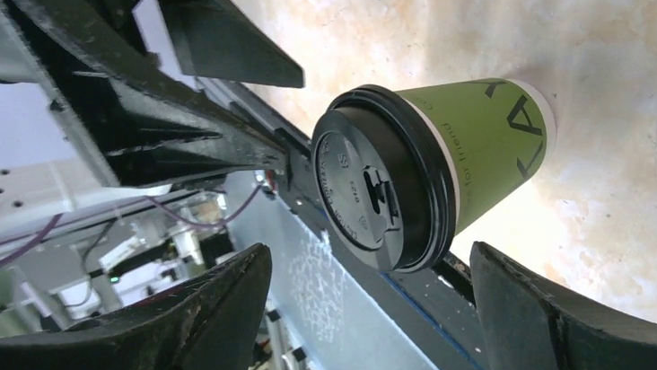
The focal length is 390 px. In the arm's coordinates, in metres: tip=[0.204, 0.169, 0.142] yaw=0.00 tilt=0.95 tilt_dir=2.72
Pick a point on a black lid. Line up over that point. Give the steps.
Black lid: at (384, 179)
Spot straight below the gripper: (399, 234)
Offset right in the image: about -0.010 m
Offset up in the image: about 0.021 m
Image right, in the arm's axes = (cos(yaw), sin(yaw)) = (cos(0.00), sin(0.00)) = (1.000, 0.000)
Image up, in the arm's axes = (-sin(yaw), cos(yaw)) = (0.000, 1.000)
Move = offset right * image right + offset up * image up = -0.010 * (1.000, 0.000) + 0.021 * (0.000, 1.000) = (-0.010, 0.021) m
Target = tip + move = (0.204, 0.169) + (-0.010, 0.021) = (0.194, 0.190) m
Distance to move = sqrt((-0.010)^2 + 0.021^2) = 0.023 m
Lined up before the move (within 0.02 m)? 0.023 >= 0.02, so no
